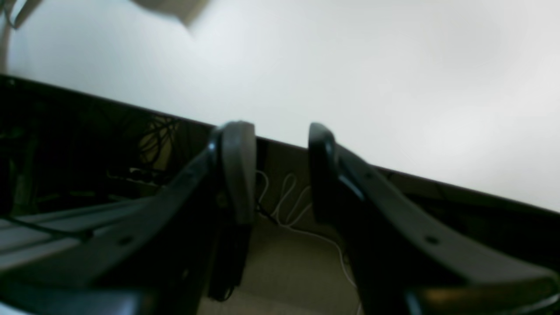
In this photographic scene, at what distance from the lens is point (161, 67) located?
21.2 centimetres

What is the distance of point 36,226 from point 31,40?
166mm

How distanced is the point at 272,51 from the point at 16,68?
0.753 ft

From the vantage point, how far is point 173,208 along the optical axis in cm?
6.7

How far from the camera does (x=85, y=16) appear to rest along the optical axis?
213mm

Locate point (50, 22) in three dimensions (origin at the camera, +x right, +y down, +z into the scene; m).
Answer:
(-0.207, -0.122, 0.212)

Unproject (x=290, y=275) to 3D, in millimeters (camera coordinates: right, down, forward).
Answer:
(37, 456, 926)

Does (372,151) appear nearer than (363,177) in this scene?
No

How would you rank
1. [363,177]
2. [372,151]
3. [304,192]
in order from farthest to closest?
[304,192] → [372,151] → [363,177]

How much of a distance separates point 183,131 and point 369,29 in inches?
34.46

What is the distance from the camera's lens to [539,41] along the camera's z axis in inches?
8.80

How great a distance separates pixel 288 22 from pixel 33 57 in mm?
230

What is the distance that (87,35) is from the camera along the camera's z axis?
21.2 centimetres

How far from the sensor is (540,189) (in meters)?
0.214

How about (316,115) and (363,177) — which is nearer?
(363,177)

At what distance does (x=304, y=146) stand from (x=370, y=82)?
0.083 metres

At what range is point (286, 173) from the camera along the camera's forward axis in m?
0.973

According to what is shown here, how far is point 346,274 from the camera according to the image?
0.934 metres

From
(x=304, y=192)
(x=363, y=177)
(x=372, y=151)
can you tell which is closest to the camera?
(x=363, y=177)

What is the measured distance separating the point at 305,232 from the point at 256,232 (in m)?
0.191

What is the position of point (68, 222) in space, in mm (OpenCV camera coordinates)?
(-165, 50, 184)

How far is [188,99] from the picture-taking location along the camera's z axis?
21.1 cm

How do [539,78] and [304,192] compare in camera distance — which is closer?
[539,78]
